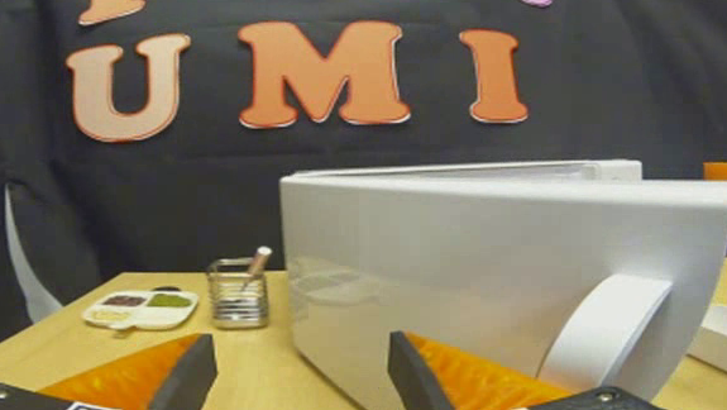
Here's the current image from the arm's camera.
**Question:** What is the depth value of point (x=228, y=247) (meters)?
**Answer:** ~0.901 m.

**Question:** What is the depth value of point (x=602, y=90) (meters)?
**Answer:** ~1.046 m.

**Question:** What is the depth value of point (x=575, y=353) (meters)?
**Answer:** ~0.118 m.

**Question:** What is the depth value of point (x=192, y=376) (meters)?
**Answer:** ~0.115 m.

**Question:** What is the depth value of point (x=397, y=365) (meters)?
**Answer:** ~0.144 m.

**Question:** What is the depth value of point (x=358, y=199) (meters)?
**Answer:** ~0.280 m.

